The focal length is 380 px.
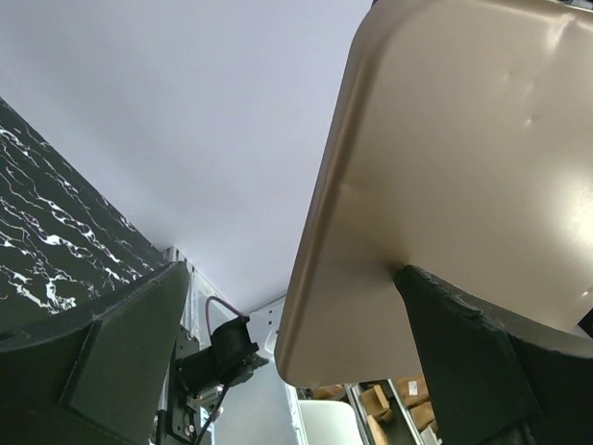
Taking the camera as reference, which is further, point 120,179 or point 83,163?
point 120,179

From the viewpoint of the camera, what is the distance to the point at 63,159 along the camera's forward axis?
61.3 cm

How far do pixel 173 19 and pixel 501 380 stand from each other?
2.160 feet

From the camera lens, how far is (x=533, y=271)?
6.36 inches

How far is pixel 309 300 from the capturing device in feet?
0.471

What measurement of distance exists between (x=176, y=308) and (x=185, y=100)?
23.39 inches

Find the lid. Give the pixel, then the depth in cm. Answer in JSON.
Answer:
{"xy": [452, 164], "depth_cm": 12.5}

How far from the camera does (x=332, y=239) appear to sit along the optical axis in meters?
0.131

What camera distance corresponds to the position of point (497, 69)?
0.110 metres

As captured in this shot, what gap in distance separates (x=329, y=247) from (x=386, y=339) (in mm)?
61

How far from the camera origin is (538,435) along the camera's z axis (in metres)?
0.067

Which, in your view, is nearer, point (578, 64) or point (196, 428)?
point (578, 64)

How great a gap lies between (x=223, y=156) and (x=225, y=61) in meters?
0.176

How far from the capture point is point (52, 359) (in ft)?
0.224

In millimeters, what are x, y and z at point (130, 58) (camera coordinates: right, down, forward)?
(-266, -263, 599)

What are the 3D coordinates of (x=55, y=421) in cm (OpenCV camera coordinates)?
(-4.6, 3.8, 7.0)

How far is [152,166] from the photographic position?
27.96 inches

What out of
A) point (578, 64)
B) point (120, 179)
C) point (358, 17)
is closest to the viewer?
point (578, 64)
